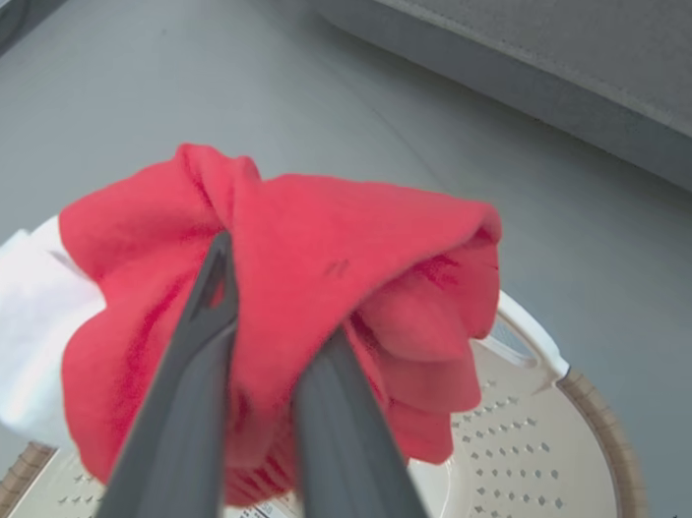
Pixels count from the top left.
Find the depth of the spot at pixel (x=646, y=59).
About 31.2 centimeters
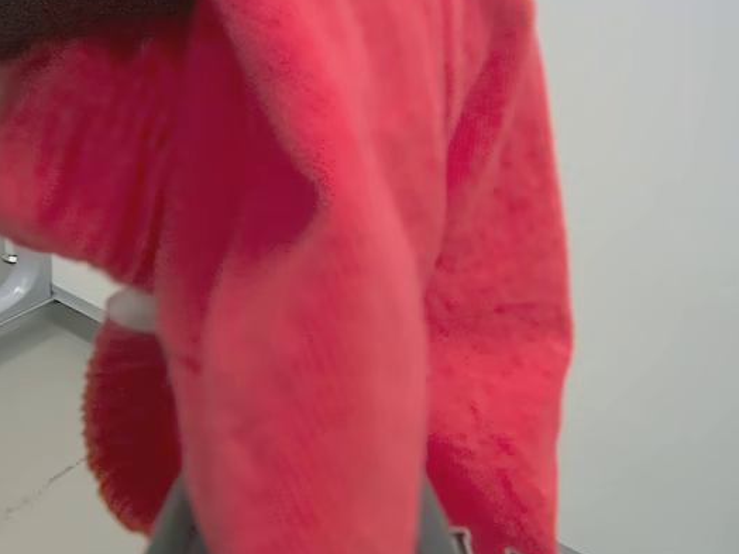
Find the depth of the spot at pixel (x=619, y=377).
About 58.2 centimeters
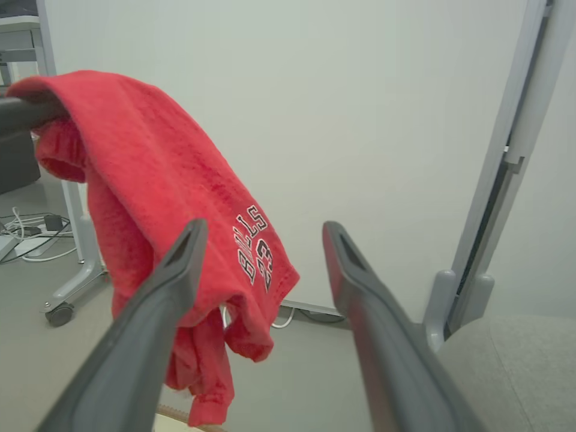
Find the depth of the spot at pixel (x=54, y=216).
About 116.3 centimeters
